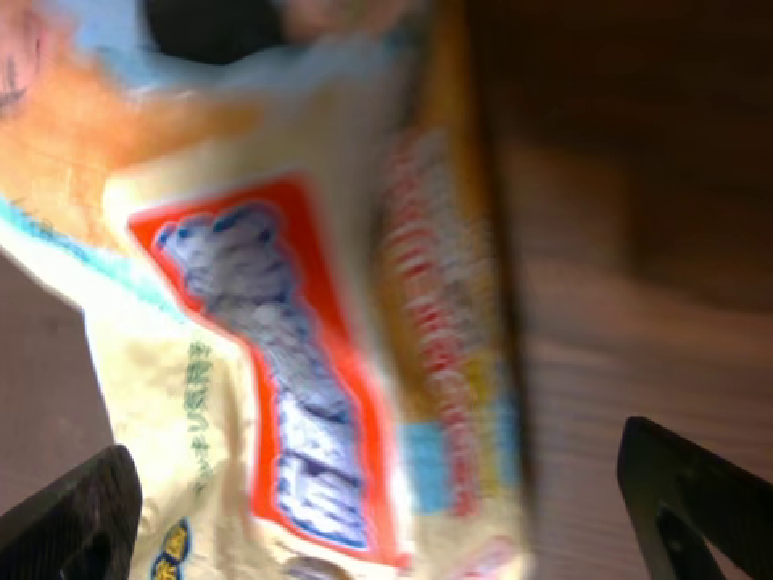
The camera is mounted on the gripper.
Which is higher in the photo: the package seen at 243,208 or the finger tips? The package seen at 243,208 is higher in the photo.
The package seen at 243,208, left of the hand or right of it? The side of the gripper that the package seen at 243,208 is on is the left.
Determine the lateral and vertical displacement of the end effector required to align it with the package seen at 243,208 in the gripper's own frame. The alignment correction needed for the package seen at 243,208 in the gripper's frame is 0.8 in left and 1.8 in up.
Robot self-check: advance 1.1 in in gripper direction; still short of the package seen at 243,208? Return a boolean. false
